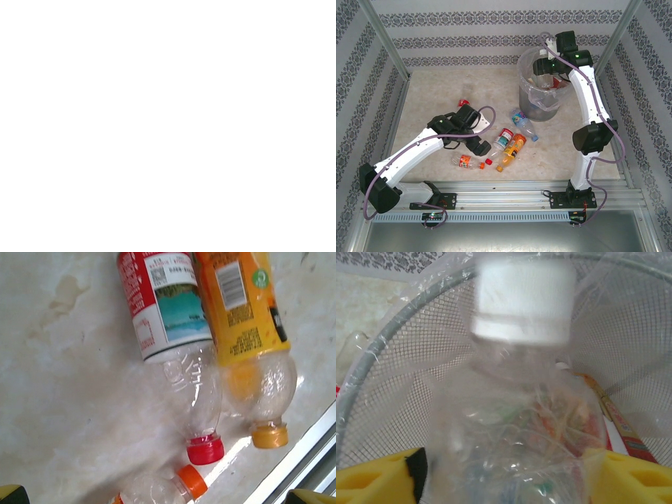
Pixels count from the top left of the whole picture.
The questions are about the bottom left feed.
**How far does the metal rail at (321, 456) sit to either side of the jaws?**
right: 176 millimeters

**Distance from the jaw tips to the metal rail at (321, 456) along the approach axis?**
151 millimeters

